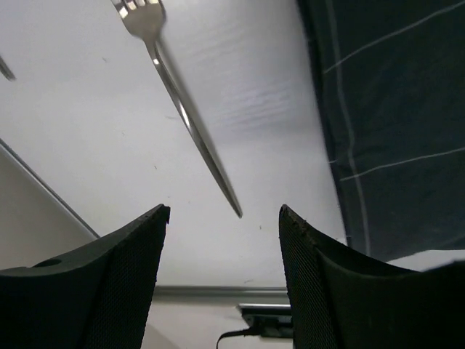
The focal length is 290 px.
<question>Is the fingertip distance to the fork at pixel (142, 16) shorter than 20cm? Reply YES or NO.</question>
<answer>YES.</answer>
